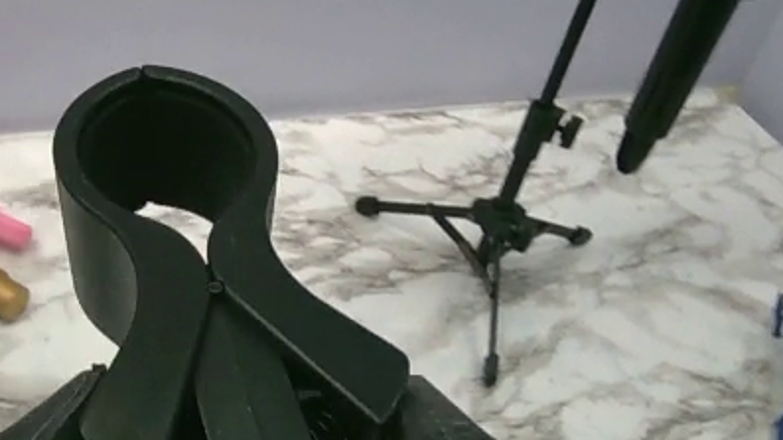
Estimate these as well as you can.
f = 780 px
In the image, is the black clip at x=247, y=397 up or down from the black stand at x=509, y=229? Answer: down
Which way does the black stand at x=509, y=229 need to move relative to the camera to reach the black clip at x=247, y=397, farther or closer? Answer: closer
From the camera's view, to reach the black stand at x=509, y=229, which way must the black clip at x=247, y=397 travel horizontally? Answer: right
